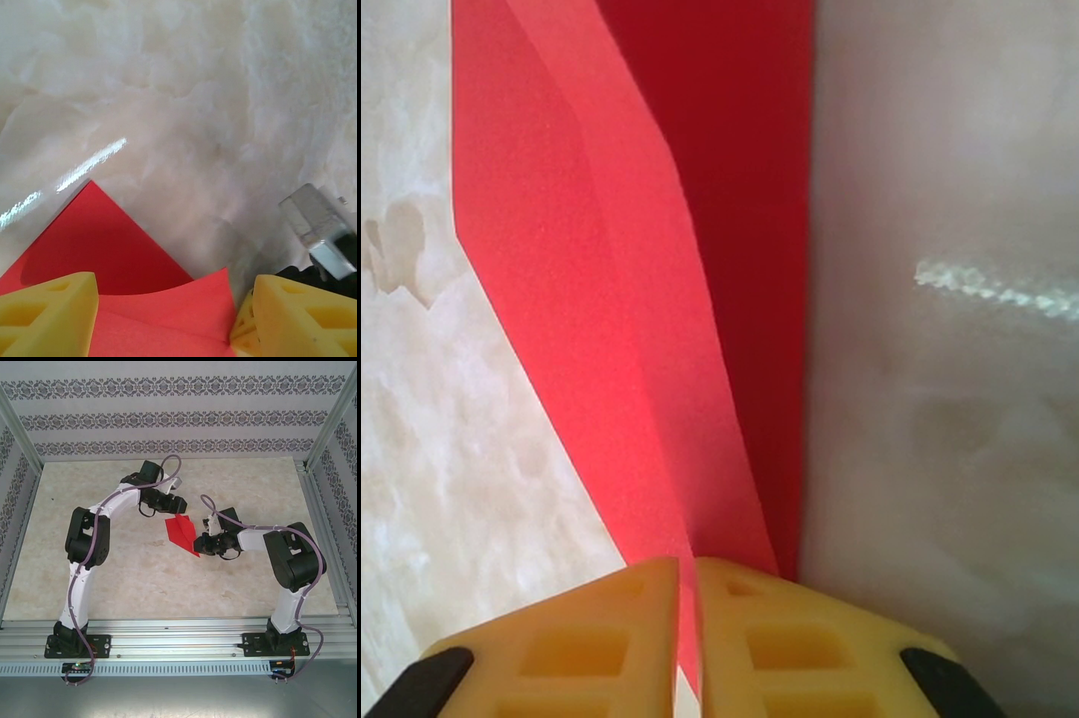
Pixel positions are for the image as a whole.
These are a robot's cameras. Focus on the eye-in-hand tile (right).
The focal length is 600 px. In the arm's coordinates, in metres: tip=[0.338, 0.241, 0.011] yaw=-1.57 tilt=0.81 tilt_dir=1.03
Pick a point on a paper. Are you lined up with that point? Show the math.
Paper: at (611, 231)
Going straight down, the gripper lands at: (703, 579)
Gap right in the image ~ -0.009 m
Gap up in the image ~ 0.054 m
Image right, in the arm's axes = (cos(yaw), sin(yaw)) = (cos(-1.57), sin(-1.57)) = (0.001, -1.000)
Image up, in the arm's axes = (-sin(yaw), cos(yaw)) = (1.000, 0.001)
Move = gap right * image right + gap up * image up = -0.009 * (0.001, -1.000) + 0.054 * (1.000, 0.001) = (0.054, 0.009) m
Goal = tip + move = (0.338, 0.241) + (0.054, 0.009) = (0.392, 0.250) m
Length of the move = sqrt(0.054**2 + 0.009**2) = 0.055 m
Lined up (within 0.02 m)? 0.055 >= 0.02, so no
